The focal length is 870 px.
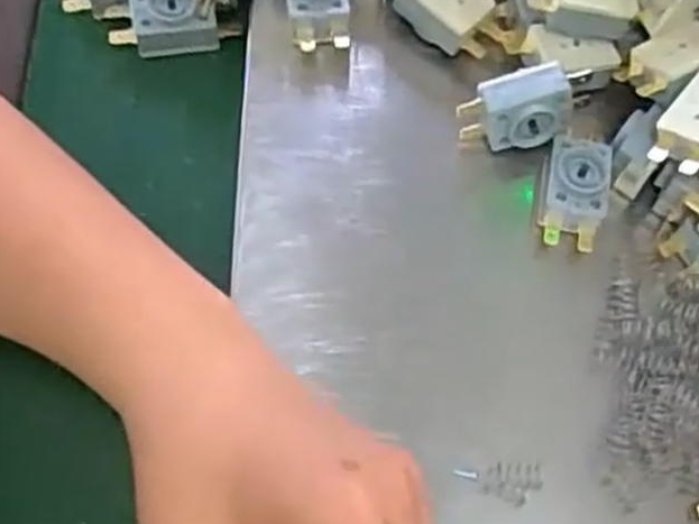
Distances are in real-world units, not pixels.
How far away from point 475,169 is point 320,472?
7.32 inches

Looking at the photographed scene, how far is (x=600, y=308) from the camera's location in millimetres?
354

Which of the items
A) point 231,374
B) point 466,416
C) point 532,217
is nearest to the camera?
point 231,374

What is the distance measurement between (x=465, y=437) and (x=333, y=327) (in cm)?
6.8

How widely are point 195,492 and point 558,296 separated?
174 mm

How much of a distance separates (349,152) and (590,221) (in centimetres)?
10.8

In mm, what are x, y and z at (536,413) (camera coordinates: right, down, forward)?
(74, 60, 338)

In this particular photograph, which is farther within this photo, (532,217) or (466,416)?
(532,217)

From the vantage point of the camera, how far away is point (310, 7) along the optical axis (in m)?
0.395

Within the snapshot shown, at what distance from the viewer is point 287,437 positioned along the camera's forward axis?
259 millimetres

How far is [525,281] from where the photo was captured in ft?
1.198

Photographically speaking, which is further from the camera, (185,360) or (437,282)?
(437,282)

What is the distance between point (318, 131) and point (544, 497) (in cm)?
18.3

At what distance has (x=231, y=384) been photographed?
0.281 m

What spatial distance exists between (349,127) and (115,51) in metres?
0.126

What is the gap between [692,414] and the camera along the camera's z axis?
1.096ft

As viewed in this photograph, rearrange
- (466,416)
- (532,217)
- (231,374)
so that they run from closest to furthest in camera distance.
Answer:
(231,374)
(466,416)
(532,217)

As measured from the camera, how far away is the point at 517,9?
0.404m

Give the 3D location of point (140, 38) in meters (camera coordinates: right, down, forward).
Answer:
(-0.094, -0.102, 0.420)

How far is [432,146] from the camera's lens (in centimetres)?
39.0

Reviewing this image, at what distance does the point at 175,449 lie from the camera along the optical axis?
0.267 meters

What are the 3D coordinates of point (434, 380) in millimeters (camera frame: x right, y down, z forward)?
(34, 47, 344)
